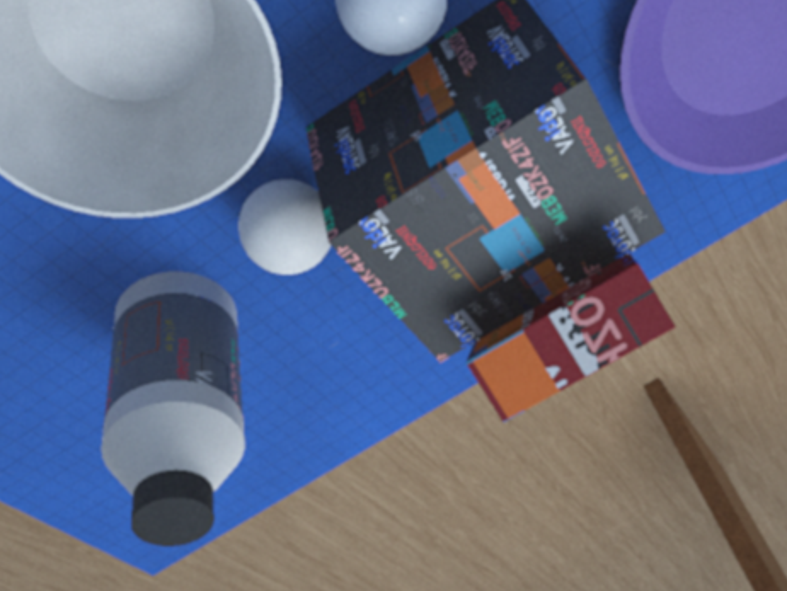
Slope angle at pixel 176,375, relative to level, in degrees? 90
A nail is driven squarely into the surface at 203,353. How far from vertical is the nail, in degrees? 90
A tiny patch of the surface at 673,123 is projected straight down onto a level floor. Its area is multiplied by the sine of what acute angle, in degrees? 57
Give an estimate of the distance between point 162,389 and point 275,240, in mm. 73
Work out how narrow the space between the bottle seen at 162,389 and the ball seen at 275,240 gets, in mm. 34
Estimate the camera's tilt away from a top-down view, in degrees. 42
